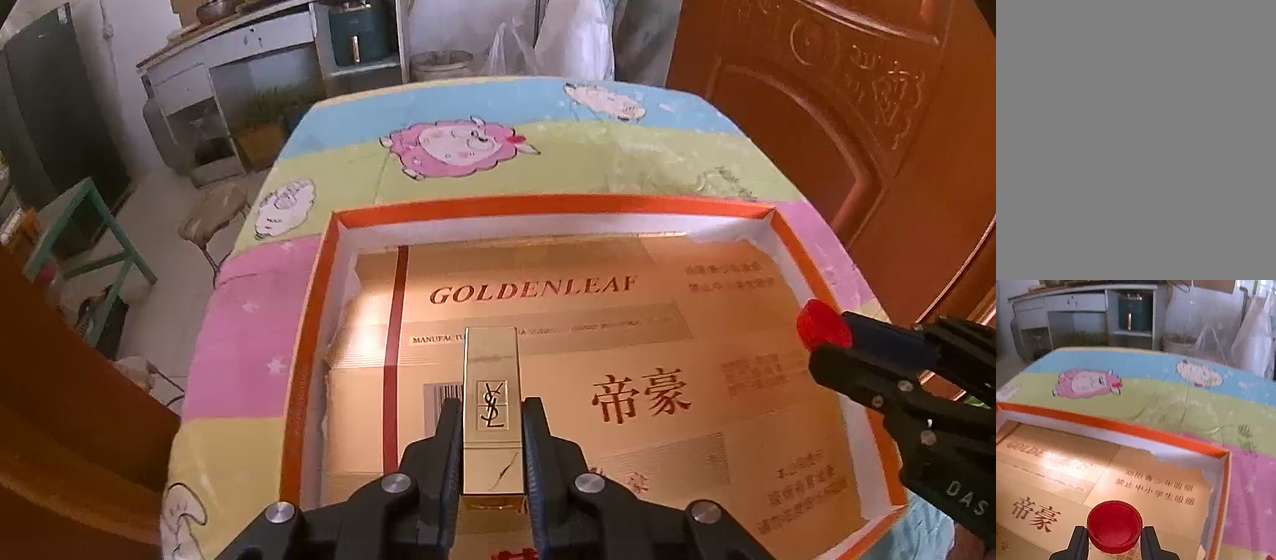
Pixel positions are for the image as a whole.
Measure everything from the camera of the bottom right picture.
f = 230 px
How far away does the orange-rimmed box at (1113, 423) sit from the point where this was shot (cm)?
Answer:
It's about 23.6cm away.
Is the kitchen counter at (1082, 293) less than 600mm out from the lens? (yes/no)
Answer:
no
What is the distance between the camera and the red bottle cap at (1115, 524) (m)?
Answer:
0.112m from the camera.
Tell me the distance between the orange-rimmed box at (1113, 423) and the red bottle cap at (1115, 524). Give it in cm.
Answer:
Estimated: 13.5cm.
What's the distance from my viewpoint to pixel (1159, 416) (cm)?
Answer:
Around 30.0cm.
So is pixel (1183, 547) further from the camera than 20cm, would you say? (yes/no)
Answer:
no
